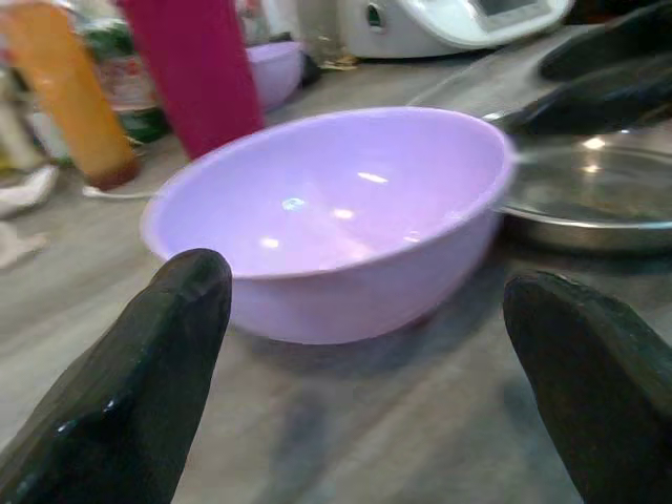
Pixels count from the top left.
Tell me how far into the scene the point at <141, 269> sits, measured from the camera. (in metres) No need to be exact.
Somewhere near 0.26 m.
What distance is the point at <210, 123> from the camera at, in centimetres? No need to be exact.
The camera is 38 cm from the point at <210, 123>.
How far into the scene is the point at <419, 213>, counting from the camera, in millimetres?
219 mm or so.
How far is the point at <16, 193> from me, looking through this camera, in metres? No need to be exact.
The depth is 0.42 m.
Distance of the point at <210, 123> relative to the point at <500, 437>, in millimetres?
Approximately 350 mm.
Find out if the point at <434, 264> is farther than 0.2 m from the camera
no
